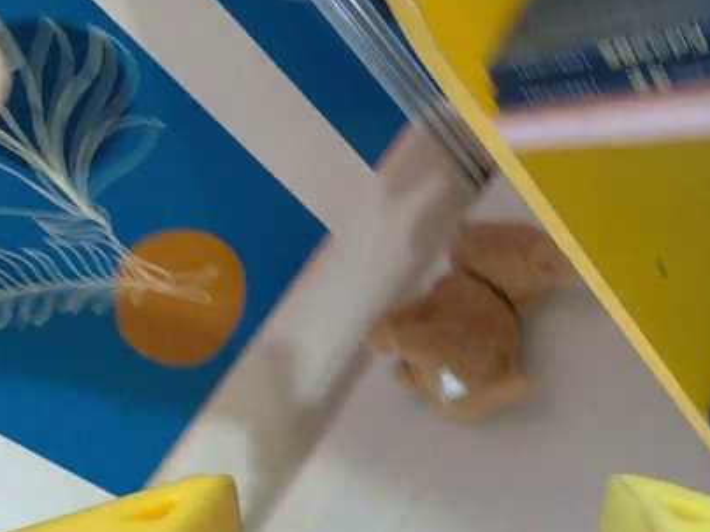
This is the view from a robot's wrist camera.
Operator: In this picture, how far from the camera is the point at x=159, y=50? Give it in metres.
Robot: approx. 0.797m
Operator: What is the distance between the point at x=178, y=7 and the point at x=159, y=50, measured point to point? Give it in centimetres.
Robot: approx. 5.5cm
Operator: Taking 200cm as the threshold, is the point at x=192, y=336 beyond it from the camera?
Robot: no
